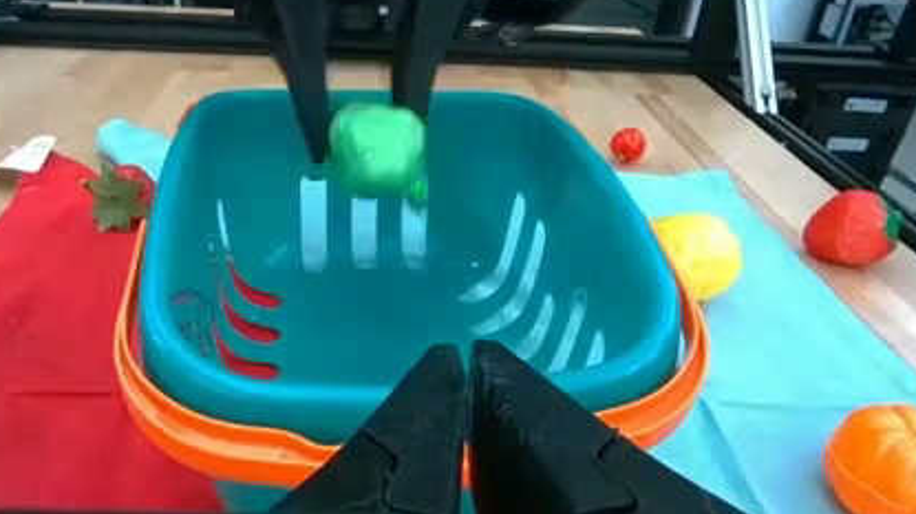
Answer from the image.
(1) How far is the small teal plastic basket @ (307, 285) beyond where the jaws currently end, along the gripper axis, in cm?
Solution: 23.5
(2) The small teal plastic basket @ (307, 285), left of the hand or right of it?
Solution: left
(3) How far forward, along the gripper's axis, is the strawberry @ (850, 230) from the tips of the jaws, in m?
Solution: 0.287
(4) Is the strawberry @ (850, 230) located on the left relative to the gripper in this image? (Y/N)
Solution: N
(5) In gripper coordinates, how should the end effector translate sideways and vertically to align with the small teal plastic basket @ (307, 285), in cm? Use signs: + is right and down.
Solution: (-5.7, 8.4)
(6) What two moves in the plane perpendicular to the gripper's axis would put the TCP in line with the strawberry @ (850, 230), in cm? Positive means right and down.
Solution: (24.5, 7.1)
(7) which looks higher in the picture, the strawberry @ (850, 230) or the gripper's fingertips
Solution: the strawberry @ (850, 230)
